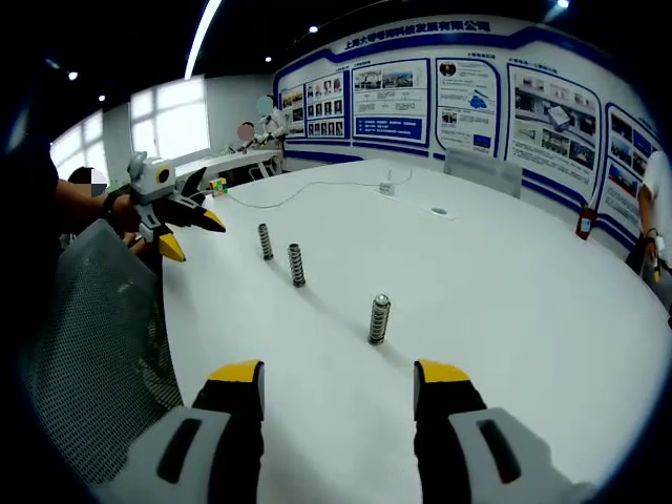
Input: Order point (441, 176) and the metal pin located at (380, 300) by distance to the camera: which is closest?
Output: metal pin located at (380, 300)
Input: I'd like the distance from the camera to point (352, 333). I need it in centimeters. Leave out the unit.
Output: 22.0
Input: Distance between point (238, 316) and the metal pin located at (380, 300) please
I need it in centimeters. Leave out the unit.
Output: 16.7
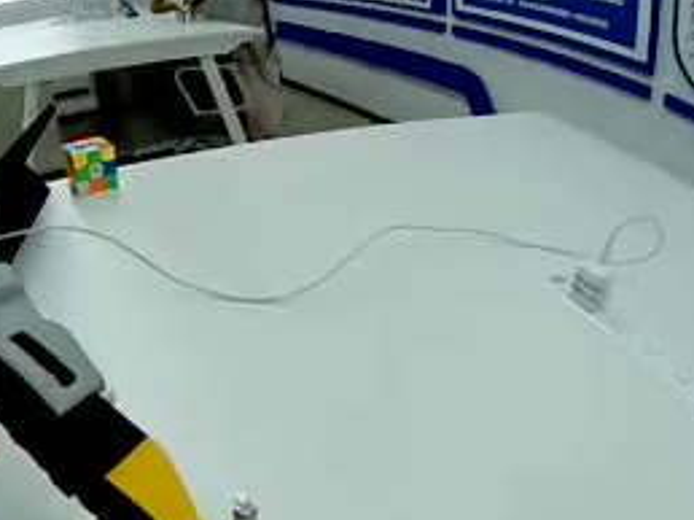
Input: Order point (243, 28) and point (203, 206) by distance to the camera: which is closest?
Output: point (203, 206)
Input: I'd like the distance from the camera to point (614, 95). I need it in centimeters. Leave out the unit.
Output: 214.7
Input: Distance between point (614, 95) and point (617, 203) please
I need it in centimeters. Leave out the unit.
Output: 167.6
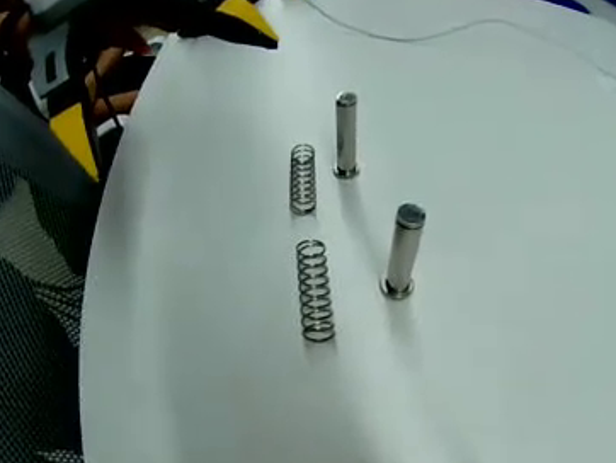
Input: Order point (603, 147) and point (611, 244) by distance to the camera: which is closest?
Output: point (611, 244)
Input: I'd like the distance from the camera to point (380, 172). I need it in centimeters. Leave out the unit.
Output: 23.2
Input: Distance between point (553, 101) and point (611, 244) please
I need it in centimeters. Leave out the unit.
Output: 18.8
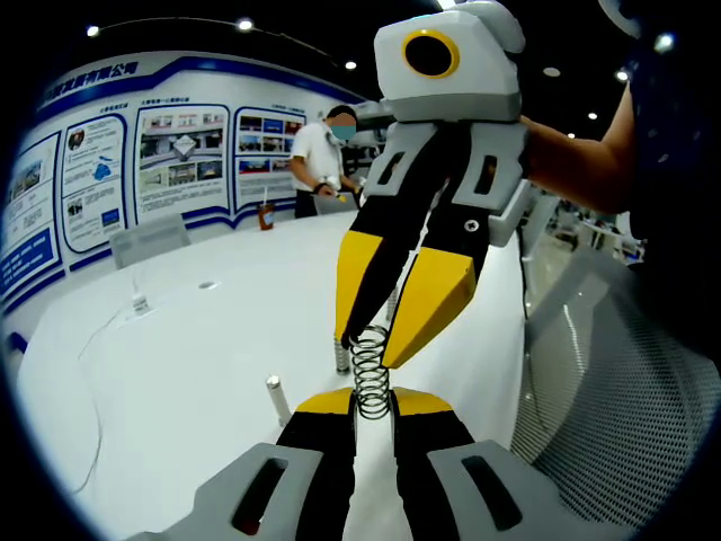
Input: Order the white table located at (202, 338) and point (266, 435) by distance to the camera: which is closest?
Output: point (266, 435)
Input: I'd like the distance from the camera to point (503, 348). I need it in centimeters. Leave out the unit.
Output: 28.0
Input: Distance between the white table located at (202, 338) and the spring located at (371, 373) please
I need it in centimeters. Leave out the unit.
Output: 31.6
